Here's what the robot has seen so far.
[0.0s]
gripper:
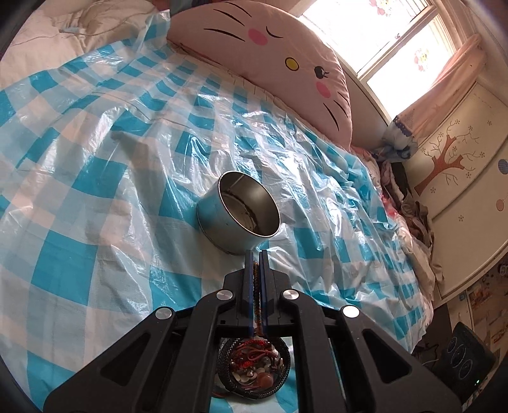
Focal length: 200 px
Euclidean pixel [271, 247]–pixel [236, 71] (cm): 78
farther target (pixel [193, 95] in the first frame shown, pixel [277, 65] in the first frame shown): pixel [277, 65] in the first frame shown
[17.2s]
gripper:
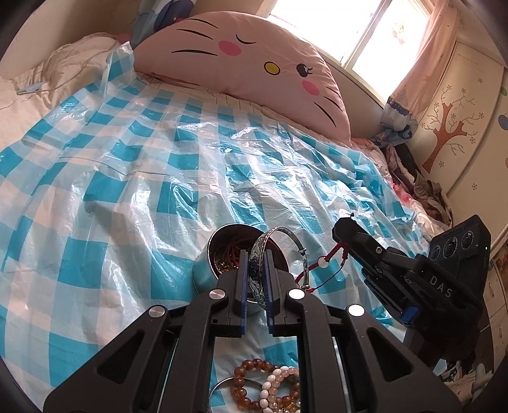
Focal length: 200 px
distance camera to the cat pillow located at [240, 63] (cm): 63
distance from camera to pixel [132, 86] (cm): 46
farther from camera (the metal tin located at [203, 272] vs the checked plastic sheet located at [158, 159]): checked plastic sheet
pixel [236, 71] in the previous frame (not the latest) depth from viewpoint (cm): 71
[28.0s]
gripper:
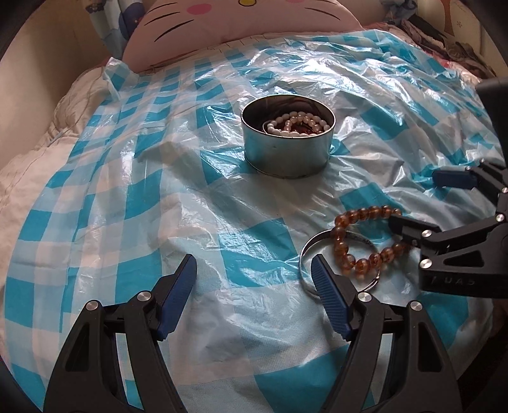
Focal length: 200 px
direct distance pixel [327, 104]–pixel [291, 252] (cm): 22
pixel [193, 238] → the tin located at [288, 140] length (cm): 11
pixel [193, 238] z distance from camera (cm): 15
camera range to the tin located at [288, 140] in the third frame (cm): 15
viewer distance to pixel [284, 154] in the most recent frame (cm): 17
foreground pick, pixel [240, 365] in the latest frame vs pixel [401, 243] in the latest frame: pixel [240, 365] in the latest frame
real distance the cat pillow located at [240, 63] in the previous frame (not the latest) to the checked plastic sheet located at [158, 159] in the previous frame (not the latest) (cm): 61
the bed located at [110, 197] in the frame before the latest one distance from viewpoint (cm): 20
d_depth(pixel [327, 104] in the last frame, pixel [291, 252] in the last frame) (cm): 10
